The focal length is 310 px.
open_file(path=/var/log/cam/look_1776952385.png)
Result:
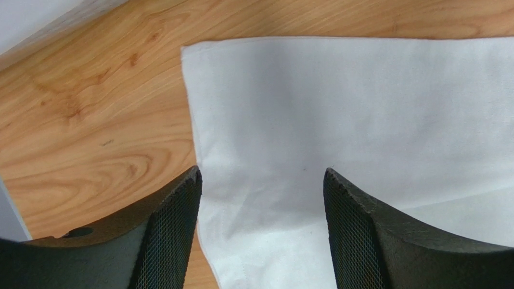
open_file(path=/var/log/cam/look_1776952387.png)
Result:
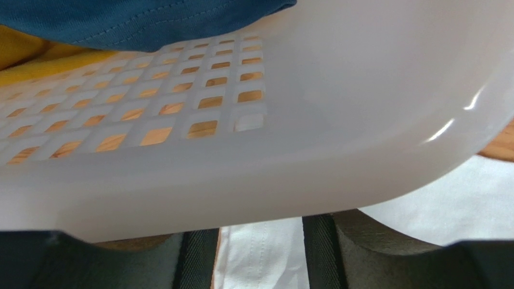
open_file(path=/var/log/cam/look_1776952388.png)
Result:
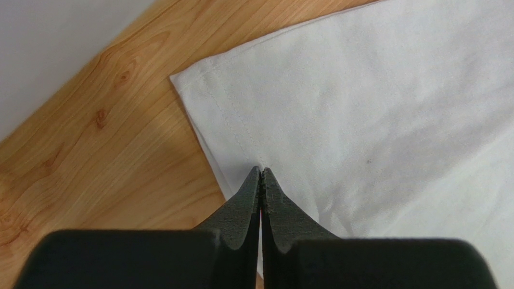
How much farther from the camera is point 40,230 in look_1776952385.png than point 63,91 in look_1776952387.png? 16.5 cm
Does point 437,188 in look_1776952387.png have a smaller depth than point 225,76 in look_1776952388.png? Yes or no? no
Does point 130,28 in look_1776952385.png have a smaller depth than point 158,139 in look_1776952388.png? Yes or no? no
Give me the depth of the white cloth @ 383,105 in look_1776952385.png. 16.3 cm
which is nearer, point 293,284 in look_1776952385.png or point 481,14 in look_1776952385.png point 481,14 in look_1776952385.png
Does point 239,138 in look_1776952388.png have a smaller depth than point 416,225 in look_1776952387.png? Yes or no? yes
